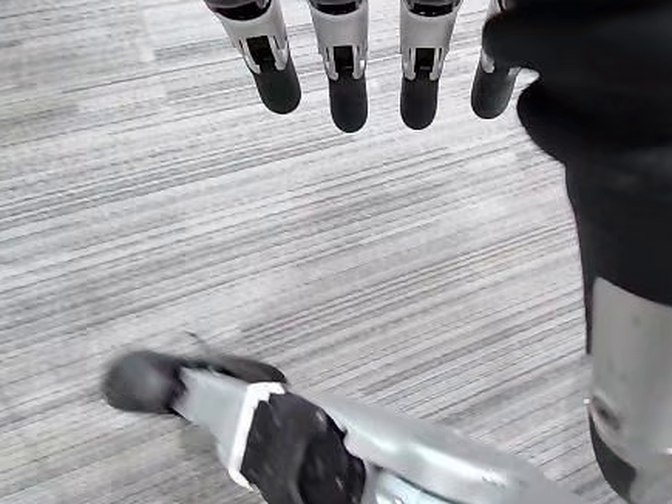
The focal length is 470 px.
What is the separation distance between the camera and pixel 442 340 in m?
0.64

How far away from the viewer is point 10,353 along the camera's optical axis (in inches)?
23.09

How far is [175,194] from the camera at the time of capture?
0.66m

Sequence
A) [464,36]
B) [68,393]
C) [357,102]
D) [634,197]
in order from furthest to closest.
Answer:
1. [464,36]
2. [68,393]
3. [357,102]
4. [634,197]

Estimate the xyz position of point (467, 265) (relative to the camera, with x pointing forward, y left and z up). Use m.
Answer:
(0.672, -0.195, -0.019)

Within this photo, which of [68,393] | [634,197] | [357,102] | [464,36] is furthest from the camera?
[464,36]

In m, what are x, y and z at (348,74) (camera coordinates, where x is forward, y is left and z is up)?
(0.175, -0.005, 0.067)

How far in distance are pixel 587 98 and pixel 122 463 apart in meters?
0.63

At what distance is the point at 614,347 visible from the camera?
7.9 cm

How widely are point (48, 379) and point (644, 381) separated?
639 mm

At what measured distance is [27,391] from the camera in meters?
0.58

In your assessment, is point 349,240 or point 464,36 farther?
point 464,36

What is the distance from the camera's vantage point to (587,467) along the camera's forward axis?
0.61 metres

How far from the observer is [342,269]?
652 millimetres

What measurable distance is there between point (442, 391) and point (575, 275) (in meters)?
0.28

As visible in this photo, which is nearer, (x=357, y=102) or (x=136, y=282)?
(x=357, y=102)

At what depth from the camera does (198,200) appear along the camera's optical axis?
65.9 cm

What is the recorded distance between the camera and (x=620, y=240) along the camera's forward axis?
6.5 centimetres

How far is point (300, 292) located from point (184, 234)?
16.9 cm

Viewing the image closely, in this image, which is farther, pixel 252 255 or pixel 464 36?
pixel 464 36

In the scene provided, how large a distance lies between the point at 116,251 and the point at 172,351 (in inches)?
5.78

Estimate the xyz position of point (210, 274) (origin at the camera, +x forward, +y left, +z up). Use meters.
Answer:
(0.633, 0.159, -0.028)

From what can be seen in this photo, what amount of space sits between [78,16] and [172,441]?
601mm
